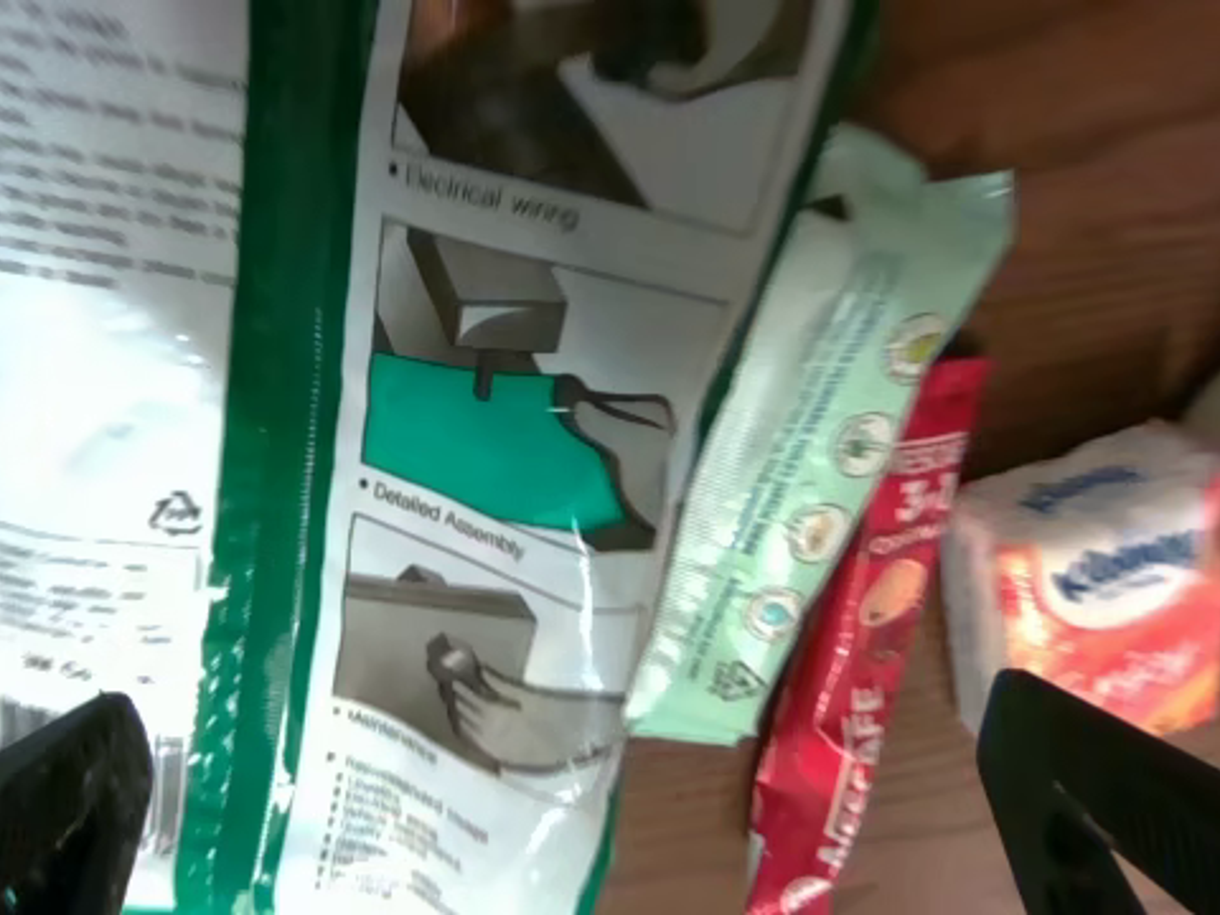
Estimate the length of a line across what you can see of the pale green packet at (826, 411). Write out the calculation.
Real size: about 12.1 cm
Opposite edges: (693, 739), (924, 175)
Apparent size = sqrt((924 - 693)^2 + (739 - 175)^2) = 609 px
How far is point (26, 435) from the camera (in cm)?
12.9
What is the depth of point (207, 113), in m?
0.113
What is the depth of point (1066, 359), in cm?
17.8
